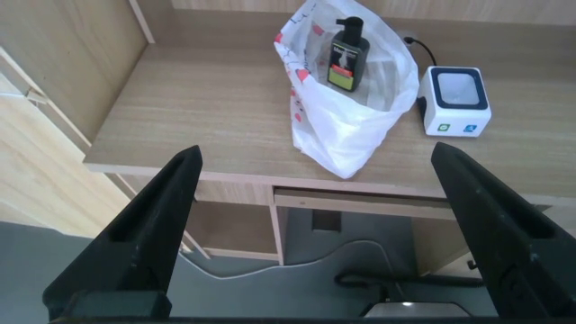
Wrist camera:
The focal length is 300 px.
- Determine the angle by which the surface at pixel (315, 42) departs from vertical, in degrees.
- approximately 41 deg
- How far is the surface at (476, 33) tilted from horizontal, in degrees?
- approximately 0 deg
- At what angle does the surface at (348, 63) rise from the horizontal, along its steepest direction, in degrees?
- approximately 89 deg
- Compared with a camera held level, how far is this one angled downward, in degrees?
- approximately 56 deg
